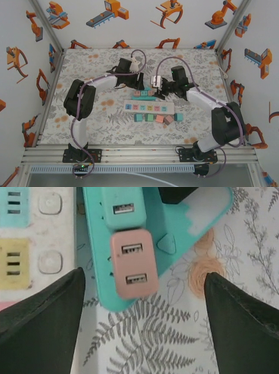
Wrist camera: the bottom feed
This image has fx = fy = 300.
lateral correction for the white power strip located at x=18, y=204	Left.
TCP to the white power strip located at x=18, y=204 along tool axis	6.9 centimetres.
